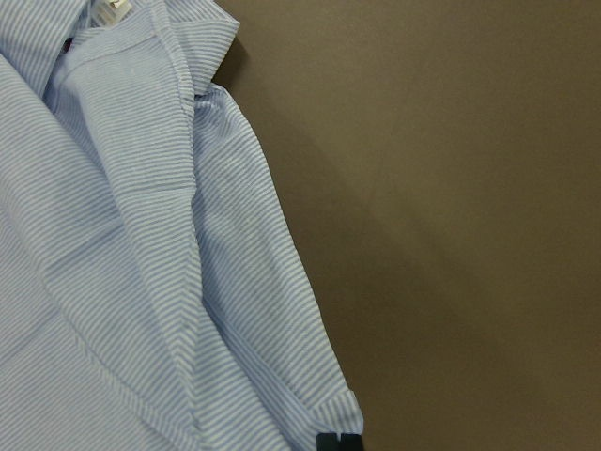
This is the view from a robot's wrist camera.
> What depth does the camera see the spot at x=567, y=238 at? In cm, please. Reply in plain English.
In camera coordinates, the spot at x=567, y=238 has a depth of 20.6 cm.
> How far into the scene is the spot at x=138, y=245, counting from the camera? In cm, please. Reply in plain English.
The distance from the camera to the spot at x=138, y=245 is 18.0 cm.
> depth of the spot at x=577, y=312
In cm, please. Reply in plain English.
The range from the camera to the spot at x=577, y=312 is 20.0 cm.
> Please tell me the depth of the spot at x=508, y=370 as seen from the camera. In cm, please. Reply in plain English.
Along the camera's viewing axis, the spot at x=508, y=370 is 20.2 cm out.
